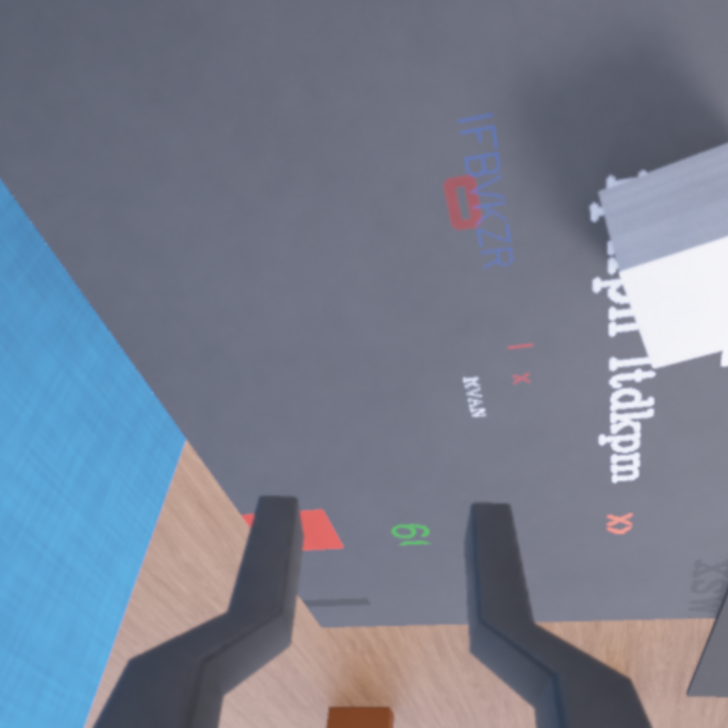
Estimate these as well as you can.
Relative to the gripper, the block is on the right.
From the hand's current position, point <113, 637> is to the left.
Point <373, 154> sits 8.9 cm from the gripper's fingertips.
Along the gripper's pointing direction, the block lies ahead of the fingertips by 4.8 cm.
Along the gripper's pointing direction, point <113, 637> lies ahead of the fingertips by 8.0 cm.
